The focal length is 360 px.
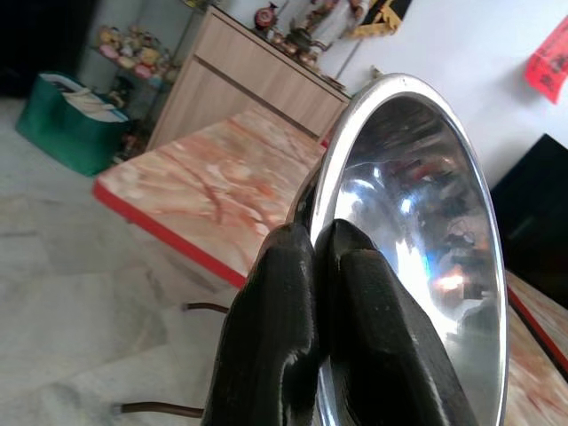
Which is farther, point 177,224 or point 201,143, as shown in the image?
point 201,143

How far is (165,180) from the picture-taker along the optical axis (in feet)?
1.501

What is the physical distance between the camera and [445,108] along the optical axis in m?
0.161

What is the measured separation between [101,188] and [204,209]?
121 millimetres

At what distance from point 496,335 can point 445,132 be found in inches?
4.49

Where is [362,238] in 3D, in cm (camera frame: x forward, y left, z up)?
(8.7, -1.9, -0.6)

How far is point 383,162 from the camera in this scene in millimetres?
176

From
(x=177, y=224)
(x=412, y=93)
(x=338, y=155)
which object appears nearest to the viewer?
(x=338, y=155)

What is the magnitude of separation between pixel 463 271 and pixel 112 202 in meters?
0.345

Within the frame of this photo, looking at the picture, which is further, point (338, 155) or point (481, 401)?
point (481, 401)

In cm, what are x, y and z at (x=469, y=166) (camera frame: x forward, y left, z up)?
(18.9, -9.7, 2.5)

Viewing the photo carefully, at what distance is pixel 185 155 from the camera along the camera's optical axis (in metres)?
0.548

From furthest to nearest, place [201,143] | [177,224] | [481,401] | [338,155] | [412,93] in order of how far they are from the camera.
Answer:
[201,143]
[177,224]
[481,401]
[412,93]
[338,155]

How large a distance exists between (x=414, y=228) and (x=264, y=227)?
12.69 inches

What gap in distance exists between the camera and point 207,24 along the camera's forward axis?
1240 mm

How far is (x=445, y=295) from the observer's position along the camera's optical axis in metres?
0.202

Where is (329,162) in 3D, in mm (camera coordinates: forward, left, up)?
(97, -12, 14)

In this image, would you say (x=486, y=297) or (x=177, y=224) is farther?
(x=177, y=224)

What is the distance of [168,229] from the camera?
38.6 centimetres

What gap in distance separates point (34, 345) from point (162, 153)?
749 millimetres

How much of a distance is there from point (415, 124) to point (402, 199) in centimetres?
4.5

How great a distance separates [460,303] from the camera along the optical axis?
0.203m

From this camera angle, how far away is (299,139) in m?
1.046
